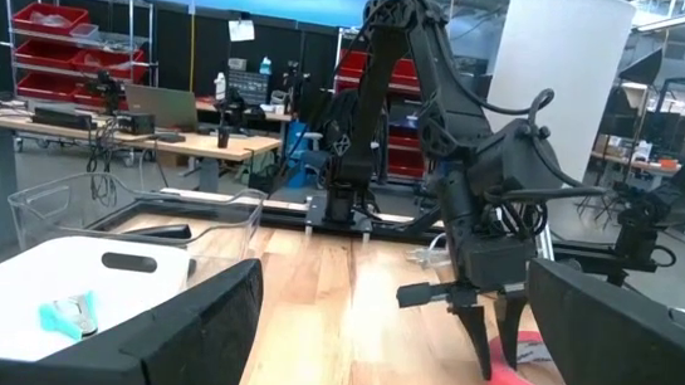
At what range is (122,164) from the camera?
10.465 feet

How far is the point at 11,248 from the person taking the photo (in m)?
2.505

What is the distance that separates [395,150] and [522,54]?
14.382 feet

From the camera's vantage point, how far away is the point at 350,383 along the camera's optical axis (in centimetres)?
37.5

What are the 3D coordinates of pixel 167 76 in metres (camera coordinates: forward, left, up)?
(4.737, 1.969, 1.310)

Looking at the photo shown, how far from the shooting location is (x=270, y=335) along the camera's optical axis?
43.7 cm

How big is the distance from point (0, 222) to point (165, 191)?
8.016 feet

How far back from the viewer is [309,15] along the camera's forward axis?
486.1 cm

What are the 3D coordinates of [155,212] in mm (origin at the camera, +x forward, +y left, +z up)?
(771, 347, -37)

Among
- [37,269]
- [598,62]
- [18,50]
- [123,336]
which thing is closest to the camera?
[123,336]

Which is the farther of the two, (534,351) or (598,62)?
(598,62)

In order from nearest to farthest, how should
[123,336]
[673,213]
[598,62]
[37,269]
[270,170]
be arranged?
1. [123,336]
2. [37,269]
3. [598,62]
4. [673,213]
5. [270,170]

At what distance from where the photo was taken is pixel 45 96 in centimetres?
429.6

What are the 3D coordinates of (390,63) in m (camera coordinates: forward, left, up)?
(0.625, -0.073, 0.196)

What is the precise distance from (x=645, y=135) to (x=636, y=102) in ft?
1.240

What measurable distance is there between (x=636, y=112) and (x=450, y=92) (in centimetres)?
505.1

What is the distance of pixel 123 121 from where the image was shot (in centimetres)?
206.6

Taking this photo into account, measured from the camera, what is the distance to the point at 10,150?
2.508 metres

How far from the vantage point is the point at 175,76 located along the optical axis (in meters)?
4.743

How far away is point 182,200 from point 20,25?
4761 mm

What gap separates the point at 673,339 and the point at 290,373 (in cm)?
36.6

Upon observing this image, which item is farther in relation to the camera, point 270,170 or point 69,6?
point 69,6

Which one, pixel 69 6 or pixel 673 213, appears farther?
pixel 69 6
